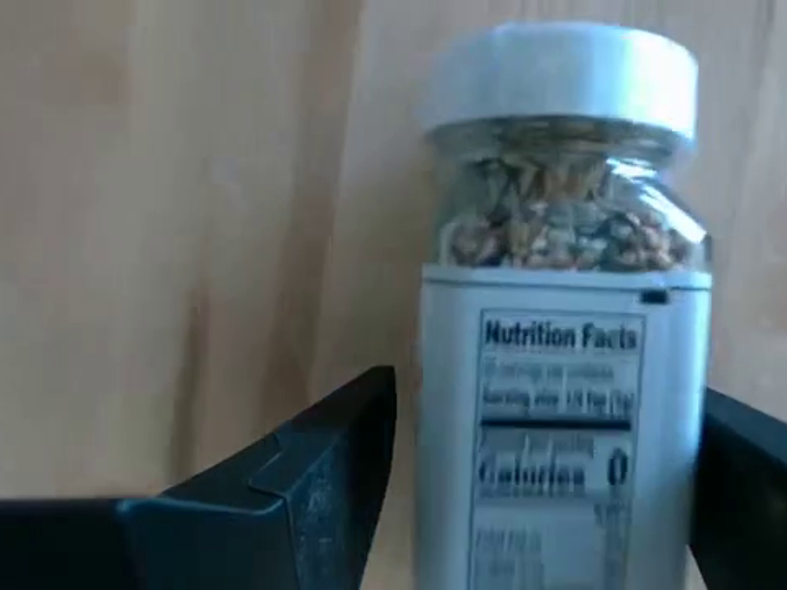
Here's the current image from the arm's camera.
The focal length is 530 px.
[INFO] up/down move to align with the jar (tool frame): up by 1.1 inches
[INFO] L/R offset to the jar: right by 0.1 inches
